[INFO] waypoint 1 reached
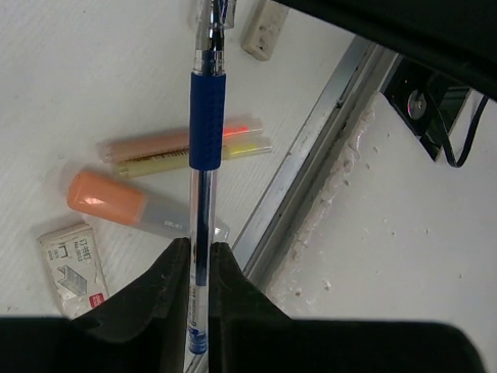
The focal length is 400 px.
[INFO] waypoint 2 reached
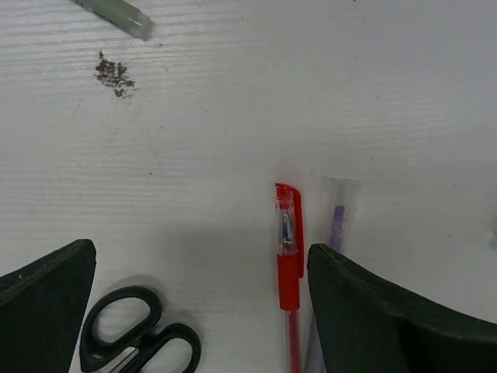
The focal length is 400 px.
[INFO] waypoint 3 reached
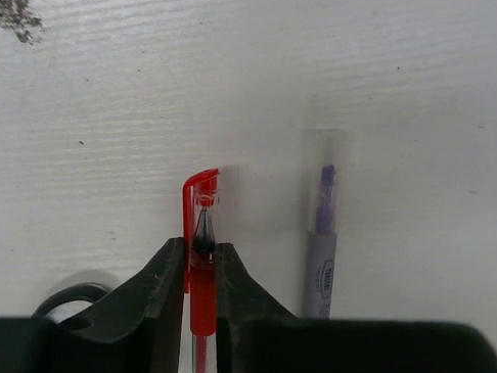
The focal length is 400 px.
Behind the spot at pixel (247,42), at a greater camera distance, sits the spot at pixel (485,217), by 2.5 centimeters.
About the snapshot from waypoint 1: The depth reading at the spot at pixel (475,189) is 51.1 centimeters.
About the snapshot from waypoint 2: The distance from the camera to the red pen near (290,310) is 20.5 centimeters.
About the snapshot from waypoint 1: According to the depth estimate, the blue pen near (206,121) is 11.7 centimeters from the camera.
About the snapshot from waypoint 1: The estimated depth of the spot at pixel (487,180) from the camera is 52.4 centimeters.
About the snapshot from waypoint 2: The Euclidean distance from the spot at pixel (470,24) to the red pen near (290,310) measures 15.6 centimeters.
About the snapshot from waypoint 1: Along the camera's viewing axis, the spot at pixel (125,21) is 23.9 centimeters out.
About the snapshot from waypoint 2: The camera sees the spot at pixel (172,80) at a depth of 18.7 centimeters.
